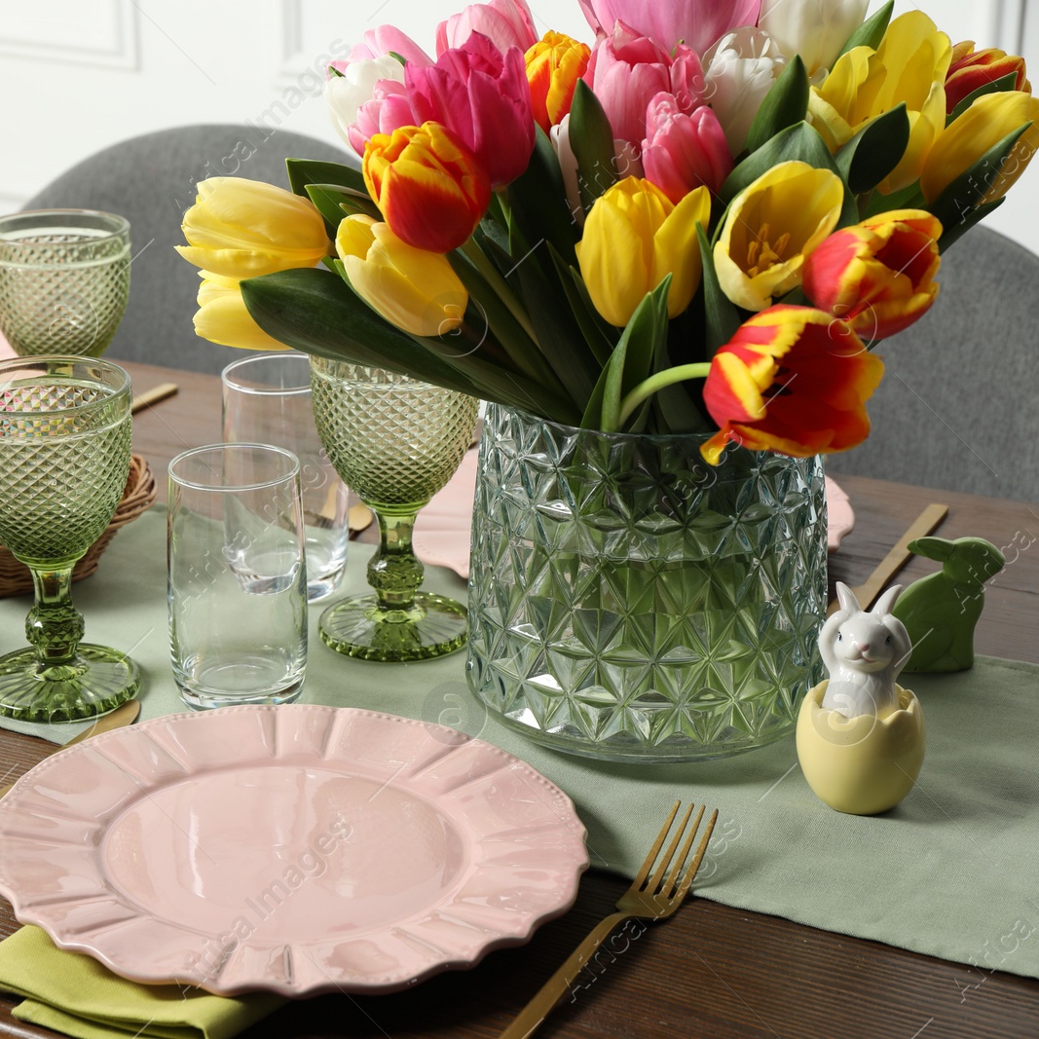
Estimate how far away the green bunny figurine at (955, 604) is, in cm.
166.0
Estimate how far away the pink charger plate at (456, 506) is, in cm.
185.1
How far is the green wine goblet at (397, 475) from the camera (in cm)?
168.4
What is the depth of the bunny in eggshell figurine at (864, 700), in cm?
152.1
